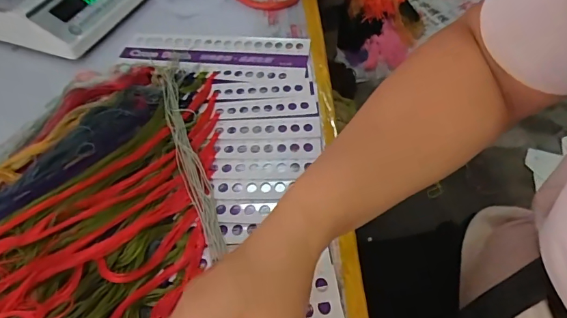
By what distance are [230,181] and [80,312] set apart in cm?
16.4

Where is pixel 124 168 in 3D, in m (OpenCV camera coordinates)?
(-0.147, 0.009, 0.383)

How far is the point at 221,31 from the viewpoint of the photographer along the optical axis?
0.547 m

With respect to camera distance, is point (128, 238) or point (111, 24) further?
point (111, 24)

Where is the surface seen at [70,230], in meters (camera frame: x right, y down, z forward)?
(-0.173, 0.058, 0.333)

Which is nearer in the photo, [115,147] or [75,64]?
[115,147]

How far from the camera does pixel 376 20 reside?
141.7 cm

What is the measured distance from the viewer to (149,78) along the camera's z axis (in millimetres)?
487

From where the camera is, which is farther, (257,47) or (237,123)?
(257,47)

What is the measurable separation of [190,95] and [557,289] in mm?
384

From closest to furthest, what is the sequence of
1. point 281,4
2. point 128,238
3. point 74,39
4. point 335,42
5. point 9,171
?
point 128,238
point 9,171
point 74,39
point 281,4
point 335,42

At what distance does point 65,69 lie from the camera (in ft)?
1.741

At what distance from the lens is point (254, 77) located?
1.608 ft

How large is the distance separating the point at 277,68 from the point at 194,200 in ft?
0.669

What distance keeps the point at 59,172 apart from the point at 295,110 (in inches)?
9.38

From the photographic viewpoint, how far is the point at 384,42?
137.4 cm

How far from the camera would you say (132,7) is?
586 millimetres

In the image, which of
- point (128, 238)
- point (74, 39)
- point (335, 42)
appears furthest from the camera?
point (335, 42)

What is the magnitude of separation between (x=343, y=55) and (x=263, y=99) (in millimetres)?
988

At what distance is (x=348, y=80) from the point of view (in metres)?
0.920

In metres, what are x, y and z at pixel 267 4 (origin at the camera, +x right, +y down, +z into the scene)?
(-0.023, -0.218, 0.579)

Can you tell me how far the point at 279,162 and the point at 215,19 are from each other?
270 mm

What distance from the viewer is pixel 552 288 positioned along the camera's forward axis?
28.8cm
